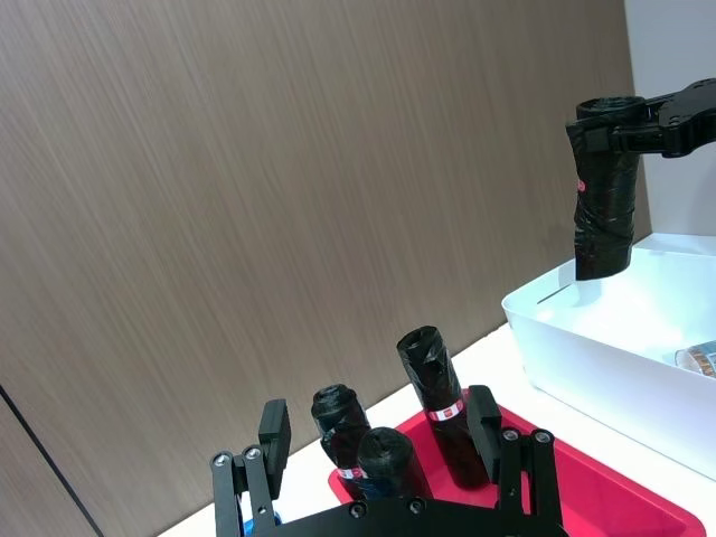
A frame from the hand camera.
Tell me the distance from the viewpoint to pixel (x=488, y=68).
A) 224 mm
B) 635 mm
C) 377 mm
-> B
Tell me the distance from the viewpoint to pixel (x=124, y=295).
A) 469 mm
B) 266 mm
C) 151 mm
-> A
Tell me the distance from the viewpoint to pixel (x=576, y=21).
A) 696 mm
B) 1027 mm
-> A
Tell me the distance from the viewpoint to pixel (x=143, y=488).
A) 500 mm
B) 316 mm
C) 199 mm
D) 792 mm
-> A
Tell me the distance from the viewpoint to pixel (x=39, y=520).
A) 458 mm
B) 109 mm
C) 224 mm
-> A
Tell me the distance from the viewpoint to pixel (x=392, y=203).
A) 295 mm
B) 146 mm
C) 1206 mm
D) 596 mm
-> D
